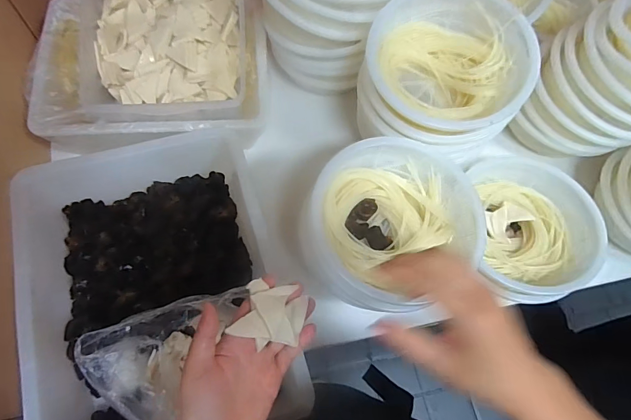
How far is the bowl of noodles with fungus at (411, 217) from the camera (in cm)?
44.8
